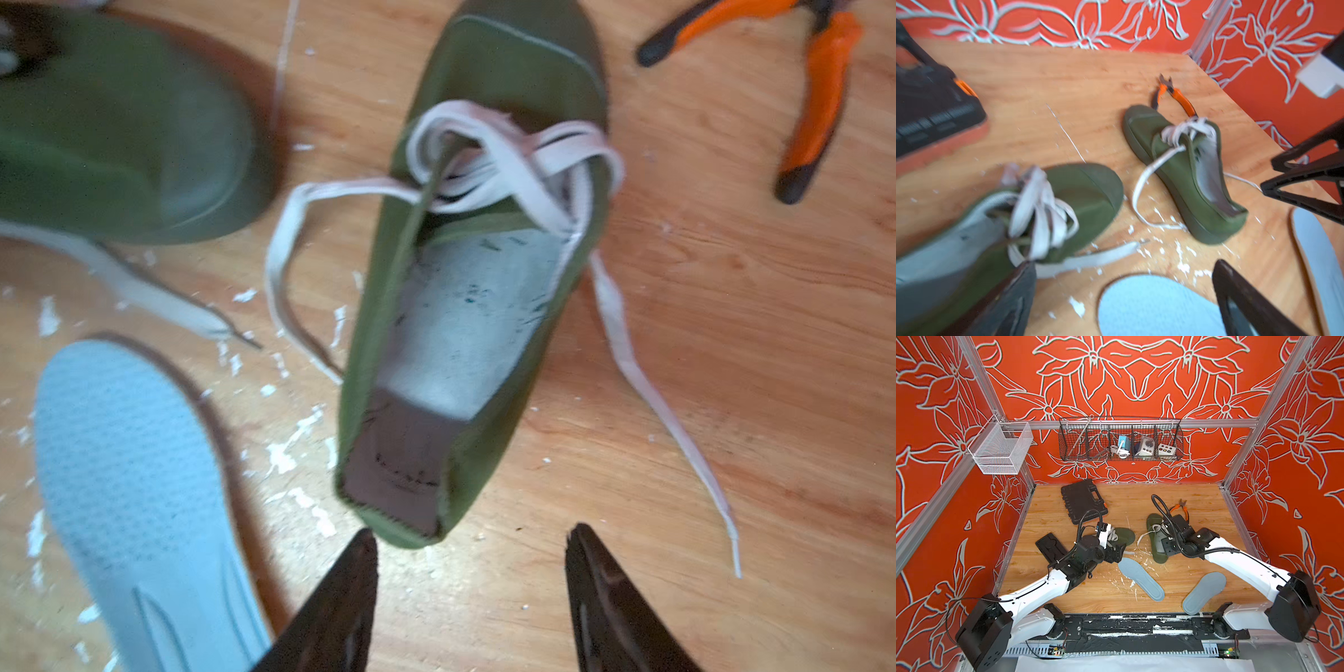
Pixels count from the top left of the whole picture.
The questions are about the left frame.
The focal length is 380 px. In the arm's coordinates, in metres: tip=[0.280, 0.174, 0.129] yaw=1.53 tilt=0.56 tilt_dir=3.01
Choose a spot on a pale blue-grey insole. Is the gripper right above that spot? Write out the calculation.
Pale blue-grey insole: at (132, 487)
Going straight down, the gripper lands at: (468, 478)
Error right in the picture: about -0.173 m
Error up in the picture: about -0.019 m
Picture right, in the arm's axes = (cos(yaw), sin(yaw)) = (cos(1.53), sin(1.53)) = (0.041, 0.999)
Picture up, in the arm's axes = (-sin(yaw), cos(yaw)) = (-0.999, 0.041)
Move = error right * picture right + error up * picture up = -0.173 * (0.041, 0.999) + (-0.019) * (-0.999, 0.041) = (0.012, -0.174) m
New position = tip + move = (0.280, 0.174) + (0.012, -0.174) = (0.292, 0.000) m
Distance to move = sqrt(0.012^2 + (-0.174)^2) = 0.174 m
Lined up (within 0.02 m)? 0.174 >= 0.02, so no
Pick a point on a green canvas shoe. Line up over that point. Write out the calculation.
Green canvas shoe: at (460, 318)
Going straight down, the gripper lands at: (468, 478)
Error right in the picture: about -0.004 m
Error up in the picture: about 0.066 m
Picture right, in the arm's axes = (cos(yaw), sin(yaw)) = (cos(1.53), sin(1.53)) = (0.041, 0.999)
Picture up, in the arm's axes = (-sin(yaw), cos(yaw)) = (-0.999, 0.041)
Move = error right * picture right + error up * picture up = -0.004 * (0.041, 0.999) + 0.066 * (-0.999, 0.041) = (-0.066, -0.001) m
New position = tip + move = (0.280, 0.174) + (-0.066, -0.001) = (0.214, 0.173) m
Distance to move = sqrt((-0.066)^2 + (-0.001)^2) = 0.066 m
Lined up before the move (within 0.02 m)? 0.066 >= 0.02, so no
